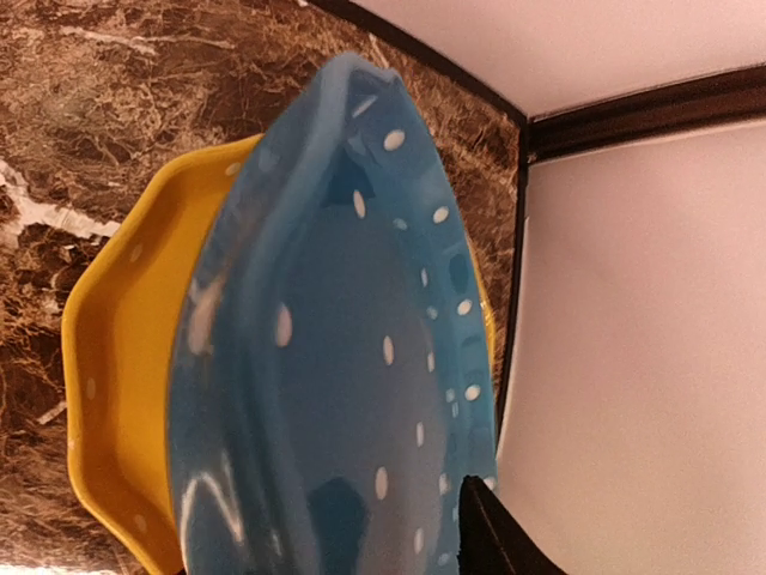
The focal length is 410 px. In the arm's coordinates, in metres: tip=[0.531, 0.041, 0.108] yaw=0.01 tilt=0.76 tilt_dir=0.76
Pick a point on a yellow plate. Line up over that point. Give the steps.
Yellow plate: pixel (120, 359)
Going straight down, the gripper lands at: (252, 414)
Offset right in the picture ≈ -0.056 m
Offset up in the picture ≈ 0.032 m
Picture right, in the arm's axes = (cos(yaw), sin(yaw)) = (cos(0.01), sin(0.01)) = (1.000, 0.010)
Picture up, in the arm's axes = (-sin(yaw), cos(yaw)) = (-0.010, 1.000)
Move = offset right × picture right + offset up × picture up = -0.056 × (1.000, 0.010) + 0.032 × (-0.010, 1.000) = (-0.056, 0.031) m
New position = tip + move = (0.531, 0.041) + (-0.056, 0.031) = (0.475, 0.072) m
Distance to move = √((-0.056)² + 0.031²) = 0.064 m
Lined up before the move (within 0.02 m)? 0.064 ≥ 0.02, so no
